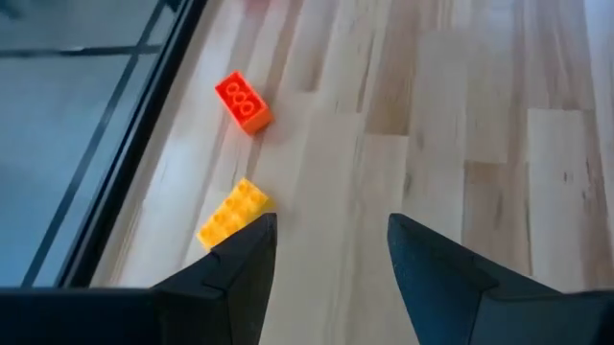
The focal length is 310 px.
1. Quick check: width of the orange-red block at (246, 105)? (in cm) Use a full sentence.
The true width of the orange-red block at (246, 105) is 3.3 cm.
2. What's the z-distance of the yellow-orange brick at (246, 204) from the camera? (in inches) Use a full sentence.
The yellow-orange brick at (246, 204) lies at roughly 10.3 in from the camera.
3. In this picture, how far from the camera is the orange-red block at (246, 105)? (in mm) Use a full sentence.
From the lens, the orange-red block at (246, 105) is about 302 mm away.
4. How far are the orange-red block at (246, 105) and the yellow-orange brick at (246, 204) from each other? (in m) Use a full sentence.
The 3D distance between the orange-red block at (246, 105) and the yellow-orange brick at (246, 204) comes to 0.102 m.
